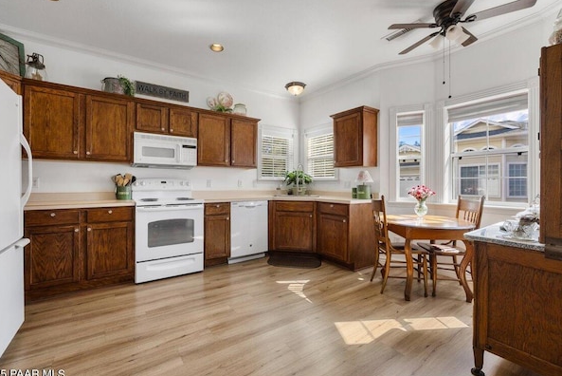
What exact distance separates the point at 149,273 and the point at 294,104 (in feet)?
12.9

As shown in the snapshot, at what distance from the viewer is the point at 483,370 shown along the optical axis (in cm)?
170

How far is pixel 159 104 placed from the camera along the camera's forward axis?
3.50 m

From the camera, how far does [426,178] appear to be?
374cm

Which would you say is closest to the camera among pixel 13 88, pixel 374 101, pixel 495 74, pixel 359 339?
pixel 359 339

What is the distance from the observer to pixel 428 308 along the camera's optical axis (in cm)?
252

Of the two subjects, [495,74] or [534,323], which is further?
[495,74]

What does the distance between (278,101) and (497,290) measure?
14.3ft

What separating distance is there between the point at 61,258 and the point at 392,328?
3.27m

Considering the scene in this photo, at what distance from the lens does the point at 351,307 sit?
2.53 meters

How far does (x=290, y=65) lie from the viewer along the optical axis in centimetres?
382

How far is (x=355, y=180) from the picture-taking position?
4.21 m

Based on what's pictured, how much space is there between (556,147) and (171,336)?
271 cm

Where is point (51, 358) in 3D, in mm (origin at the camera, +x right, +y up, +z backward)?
(-1559, -1154, -1726)

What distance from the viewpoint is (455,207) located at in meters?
3.45

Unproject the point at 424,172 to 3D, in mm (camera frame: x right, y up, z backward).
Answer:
(2019, 222, -3768)

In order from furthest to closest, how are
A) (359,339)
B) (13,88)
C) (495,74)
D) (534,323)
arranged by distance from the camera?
(495,74) > (13,88) > (359,339) > (534,323)

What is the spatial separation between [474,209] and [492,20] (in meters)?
2.06

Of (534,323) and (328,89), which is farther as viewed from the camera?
(328,89)

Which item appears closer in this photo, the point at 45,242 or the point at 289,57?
the point at 45,242

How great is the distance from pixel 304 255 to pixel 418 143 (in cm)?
238

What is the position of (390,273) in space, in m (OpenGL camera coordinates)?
(1.44, -1.12, -3.47)

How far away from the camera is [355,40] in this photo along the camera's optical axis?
3.21 m
